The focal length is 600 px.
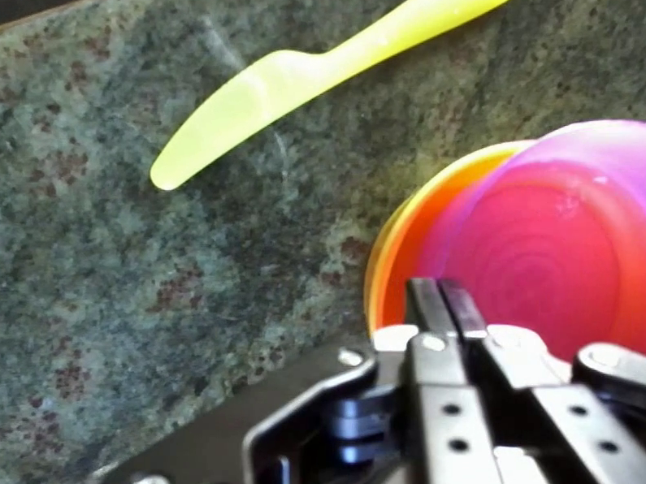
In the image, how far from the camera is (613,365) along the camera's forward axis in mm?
117

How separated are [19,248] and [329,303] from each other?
4.80 inches

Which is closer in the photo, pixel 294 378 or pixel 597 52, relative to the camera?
pixel 294 378

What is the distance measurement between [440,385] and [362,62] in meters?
0.17

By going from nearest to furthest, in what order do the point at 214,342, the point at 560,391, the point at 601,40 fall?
the point at 560,391, the point at 214,342, the point at 601,40

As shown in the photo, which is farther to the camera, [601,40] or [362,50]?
[601,40]

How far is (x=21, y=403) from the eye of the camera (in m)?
0.23

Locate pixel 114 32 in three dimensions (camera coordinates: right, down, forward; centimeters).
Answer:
(-7.7, -7.8, 22.3)

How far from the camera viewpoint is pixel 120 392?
0.775 ft

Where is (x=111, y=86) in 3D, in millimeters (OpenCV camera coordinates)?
(-79, -58, 225)

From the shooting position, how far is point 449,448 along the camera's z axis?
3.39 inches

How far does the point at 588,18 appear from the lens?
268mm

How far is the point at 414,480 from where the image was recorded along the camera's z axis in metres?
0.08

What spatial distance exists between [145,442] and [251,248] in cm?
9.0

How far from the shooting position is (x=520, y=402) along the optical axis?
10.4 cm

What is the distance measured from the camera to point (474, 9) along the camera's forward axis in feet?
0.82
